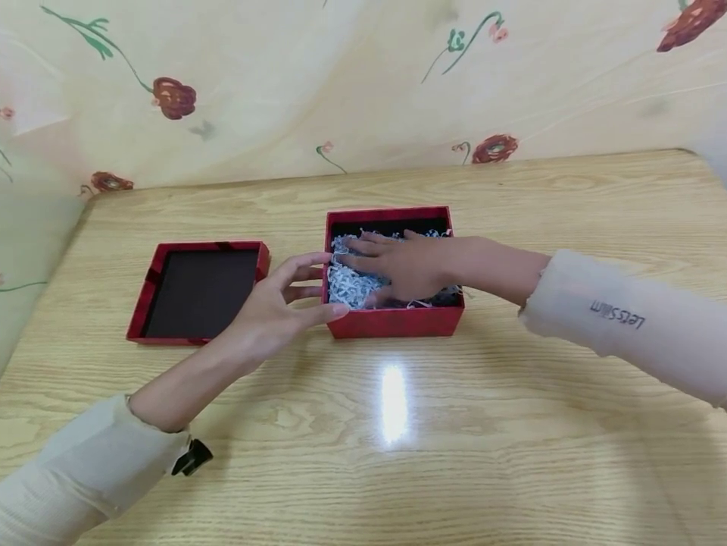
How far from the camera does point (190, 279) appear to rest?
543 millimetres

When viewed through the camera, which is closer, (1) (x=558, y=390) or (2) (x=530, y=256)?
(2) (x=530, y=256)

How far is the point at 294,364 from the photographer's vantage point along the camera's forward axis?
0.435m

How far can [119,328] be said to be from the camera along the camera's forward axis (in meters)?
0.481

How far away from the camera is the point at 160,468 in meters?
0.278

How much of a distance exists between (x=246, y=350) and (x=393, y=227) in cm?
24.4

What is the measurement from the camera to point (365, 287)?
1.330ft

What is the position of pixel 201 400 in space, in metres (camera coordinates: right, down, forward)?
(-0.132, 0.115, 0.292)

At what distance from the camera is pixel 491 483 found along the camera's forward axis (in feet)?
1.162

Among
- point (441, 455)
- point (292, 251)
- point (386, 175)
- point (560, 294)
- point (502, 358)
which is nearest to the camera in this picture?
point (560, 294)

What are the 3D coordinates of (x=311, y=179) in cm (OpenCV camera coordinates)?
(-8.8, -17.6, 60.8)

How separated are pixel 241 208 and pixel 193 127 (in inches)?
5.52

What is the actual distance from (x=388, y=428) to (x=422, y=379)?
6.9 centimetres

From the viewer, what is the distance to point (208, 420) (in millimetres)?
411

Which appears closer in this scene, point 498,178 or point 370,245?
point 370,245

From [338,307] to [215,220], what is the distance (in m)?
0.326

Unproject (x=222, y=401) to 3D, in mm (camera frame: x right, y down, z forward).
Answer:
(-166, 167, 423)

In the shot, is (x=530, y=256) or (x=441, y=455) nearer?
(x=530, y=256)

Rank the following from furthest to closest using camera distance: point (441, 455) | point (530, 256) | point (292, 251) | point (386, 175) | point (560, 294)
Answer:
point (386, 175), point (292, 251), point (441, 455), point (530, 256), point (560, 294)

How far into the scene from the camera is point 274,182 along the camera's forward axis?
61.3cm

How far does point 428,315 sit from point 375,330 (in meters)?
0.072

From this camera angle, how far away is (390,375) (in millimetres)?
419

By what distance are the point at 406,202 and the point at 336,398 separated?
1.070ft
